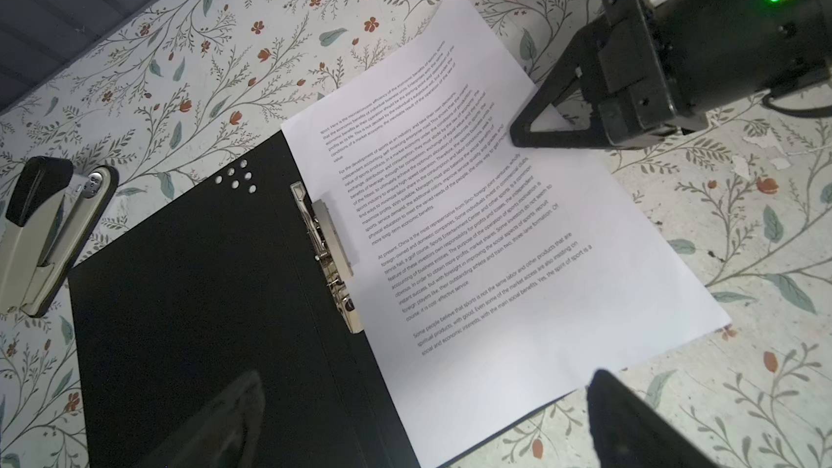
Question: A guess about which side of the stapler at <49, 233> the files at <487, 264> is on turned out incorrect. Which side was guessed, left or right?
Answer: Left

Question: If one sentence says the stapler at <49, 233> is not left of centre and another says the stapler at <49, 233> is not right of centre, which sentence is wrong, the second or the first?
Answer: The first

